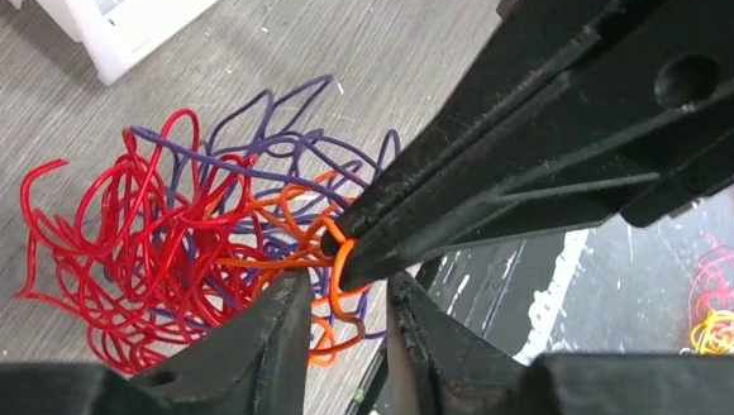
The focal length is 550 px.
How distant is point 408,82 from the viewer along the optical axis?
371mm

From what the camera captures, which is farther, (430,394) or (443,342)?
(443,342)

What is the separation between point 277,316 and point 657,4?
0.289 ft

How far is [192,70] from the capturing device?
289mm

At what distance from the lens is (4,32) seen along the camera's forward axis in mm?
241

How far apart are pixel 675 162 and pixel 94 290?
0.226 m

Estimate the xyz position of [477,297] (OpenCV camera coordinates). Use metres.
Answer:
(0.079, 0.065, 0.396)

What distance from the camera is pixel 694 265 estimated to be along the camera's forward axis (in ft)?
1.863

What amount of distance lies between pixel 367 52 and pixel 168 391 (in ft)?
1.092

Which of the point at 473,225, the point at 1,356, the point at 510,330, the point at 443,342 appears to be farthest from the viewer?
the point at 510,330

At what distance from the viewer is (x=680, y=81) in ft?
0.307

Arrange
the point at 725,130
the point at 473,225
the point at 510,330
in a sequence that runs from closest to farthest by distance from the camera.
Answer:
1. the point at 725,130
2. the point at 473,225
3. the point at 510,330

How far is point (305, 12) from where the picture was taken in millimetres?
329

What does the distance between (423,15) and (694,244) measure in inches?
15.49

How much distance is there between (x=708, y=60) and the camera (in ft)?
0.294

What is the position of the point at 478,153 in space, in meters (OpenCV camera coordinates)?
(0.022, -0.011, 0.110)

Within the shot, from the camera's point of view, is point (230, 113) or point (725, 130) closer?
point (725, 130)

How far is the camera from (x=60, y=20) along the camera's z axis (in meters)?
0.229

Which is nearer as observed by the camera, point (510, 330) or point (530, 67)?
point (530, 67)

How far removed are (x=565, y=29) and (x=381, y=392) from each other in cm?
29.3

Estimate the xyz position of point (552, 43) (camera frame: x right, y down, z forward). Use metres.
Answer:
(0.034, -0.030, 0.102)

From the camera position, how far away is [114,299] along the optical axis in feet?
0.810

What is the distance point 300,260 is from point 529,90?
0.067 metres
